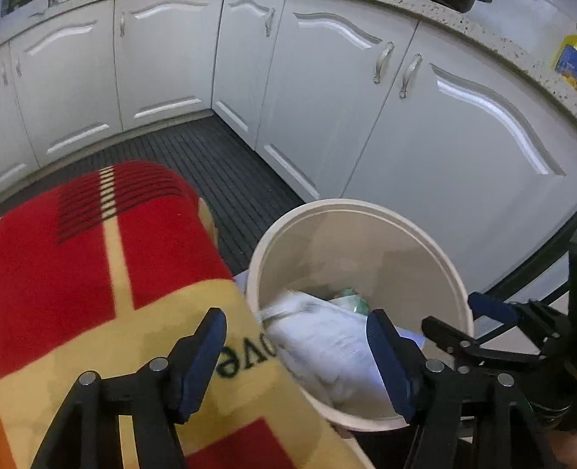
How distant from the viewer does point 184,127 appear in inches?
45.27

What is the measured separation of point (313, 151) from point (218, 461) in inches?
30.04

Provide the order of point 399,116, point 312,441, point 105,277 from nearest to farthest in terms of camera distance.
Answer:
point 312,441, point 105,277, point 399,116

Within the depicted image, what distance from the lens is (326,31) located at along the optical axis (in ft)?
1.692

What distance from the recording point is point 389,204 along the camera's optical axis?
0.603m

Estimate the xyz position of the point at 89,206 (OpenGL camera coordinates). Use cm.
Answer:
(-15.7, 2.5, -16.3)

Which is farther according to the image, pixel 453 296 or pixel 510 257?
pixel 510 257

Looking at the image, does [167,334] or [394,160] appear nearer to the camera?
[167,334]

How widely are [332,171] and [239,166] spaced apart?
443 millimetres

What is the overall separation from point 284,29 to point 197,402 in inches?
34.36

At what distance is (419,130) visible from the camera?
1.505ft

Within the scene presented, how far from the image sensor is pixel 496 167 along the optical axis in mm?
351

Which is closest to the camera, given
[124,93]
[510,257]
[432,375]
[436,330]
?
[432,375]

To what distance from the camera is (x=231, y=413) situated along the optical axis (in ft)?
0.342

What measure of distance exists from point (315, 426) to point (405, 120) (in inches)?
21.66

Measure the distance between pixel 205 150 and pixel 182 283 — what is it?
1037 millimetres

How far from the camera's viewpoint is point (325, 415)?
16.4cm

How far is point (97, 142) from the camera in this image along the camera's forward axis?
0.922m

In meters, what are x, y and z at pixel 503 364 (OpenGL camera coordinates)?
(0.129, -0.076, -0.103)

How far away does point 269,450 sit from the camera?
96 mm

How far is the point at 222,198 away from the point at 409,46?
740 millimetres

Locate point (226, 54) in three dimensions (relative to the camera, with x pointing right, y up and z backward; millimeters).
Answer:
(-269, 777, -912)

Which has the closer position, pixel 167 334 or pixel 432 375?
pixel 432 375
